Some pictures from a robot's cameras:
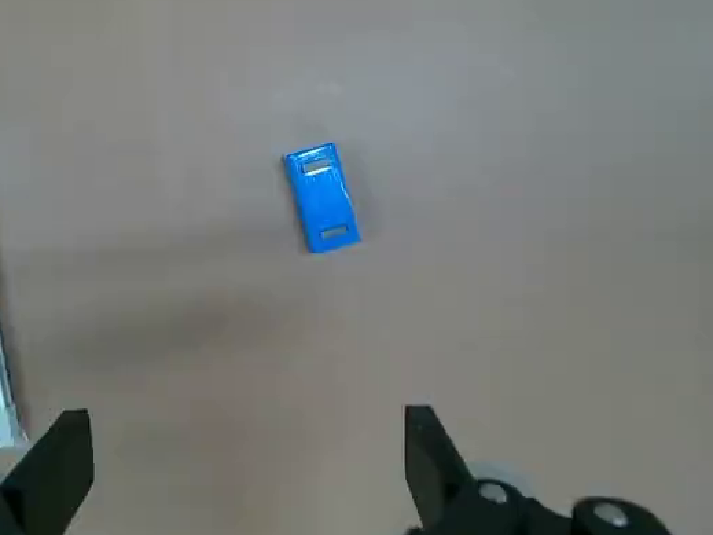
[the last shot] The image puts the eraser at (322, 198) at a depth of 550 mm.
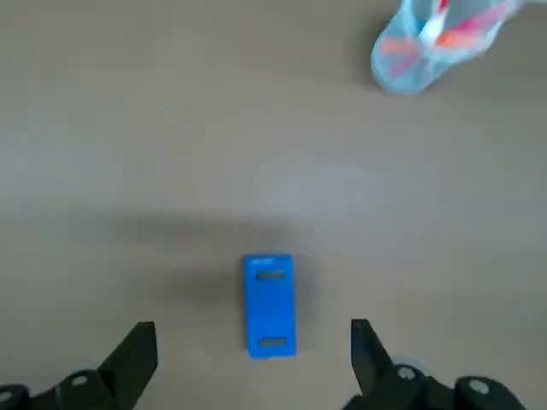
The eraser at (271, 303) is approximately 54 mm in width.
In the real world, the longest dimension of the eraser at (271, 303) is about 110 mm.
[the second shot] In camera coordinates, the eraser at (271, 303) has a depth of 352 mm.
